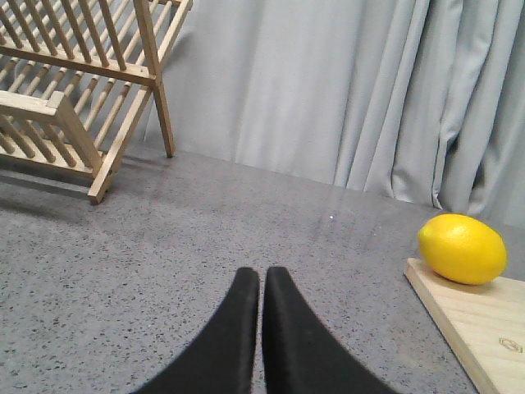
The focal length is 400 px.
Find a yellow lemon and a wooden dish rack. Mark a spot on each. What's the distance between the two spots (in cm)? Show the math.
Yellow lemon: at (462, 249), depth ≈ 37.4 cm
Wooden dish rack: at (74, 77), depth ≈ 54.6 cm
Difference in the image plane ≈ 48.0 cm
Depth difference = 54.6 − 37.4 = 17.2 cm
Distance = √(difference in the image plane² + depth difference²) = √(48.0² + 17.2²) = 51.0 cm
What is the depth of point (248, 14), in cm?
71.9
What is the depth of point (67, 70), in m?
0.560
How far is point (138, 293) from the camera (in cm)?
30.7
